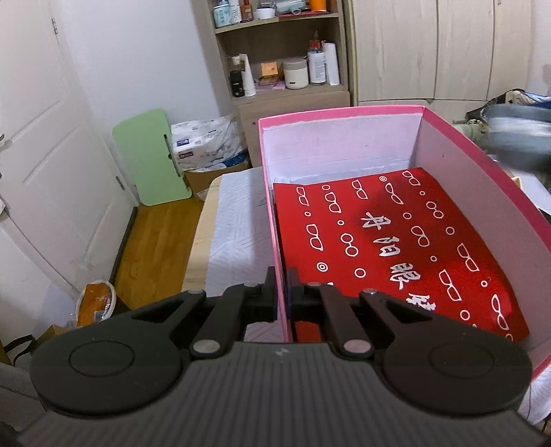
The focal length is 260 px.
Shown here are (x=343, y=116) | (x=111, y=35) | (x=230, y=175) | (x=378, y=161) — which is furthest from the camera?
(x=111, y=35)

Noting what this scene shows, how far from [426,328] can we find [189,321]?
0.073 metres

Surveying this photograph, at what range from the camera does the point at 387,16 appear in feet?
2.234

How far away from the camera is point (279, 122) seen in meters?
0.272

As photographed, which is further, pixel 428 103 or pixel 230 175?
pixel 428 103

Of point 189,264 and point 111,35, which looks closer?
point 189,264

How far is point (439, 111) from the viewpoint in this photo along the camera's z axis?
3.145ft

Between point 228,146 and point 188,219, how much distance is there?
1.607ft

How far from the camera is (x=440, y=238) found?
0.679 ft

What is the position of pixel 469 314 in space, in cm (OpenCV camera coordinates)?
(15.2, 8.1, 15.3)

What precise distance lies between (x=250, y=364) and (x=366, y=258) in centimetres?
17.5

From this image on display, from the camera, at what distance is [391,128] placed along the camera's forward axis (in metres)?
0.277

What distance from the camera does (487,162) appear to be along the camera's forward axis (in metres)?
0.181

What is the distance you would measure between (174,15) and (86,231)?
1155 millimetres

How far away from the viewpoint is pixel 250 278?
0.240 m

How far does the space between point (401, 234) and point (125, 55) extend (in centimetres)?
145.7

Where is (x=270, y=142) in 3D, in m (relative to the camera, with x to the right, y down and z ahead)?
(-0.010, -0.080, 0.283)

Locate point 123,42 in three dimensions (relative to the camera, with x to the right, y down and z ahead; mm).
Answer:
(-805, -878, 923)

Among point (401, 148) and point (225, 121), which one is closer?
point (401, 148)

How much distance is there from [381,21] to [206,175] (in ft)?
3.622

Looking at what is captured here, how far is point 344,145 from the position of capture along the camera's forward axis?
28.9 cm

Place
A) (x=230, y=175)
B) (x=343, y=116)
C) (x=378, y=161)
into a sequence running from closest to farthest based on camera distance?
(x=343, y=116) → (x=378, y=161) → (x=230, y=175)

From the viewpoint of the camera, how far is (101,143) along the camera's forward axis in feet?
4.038
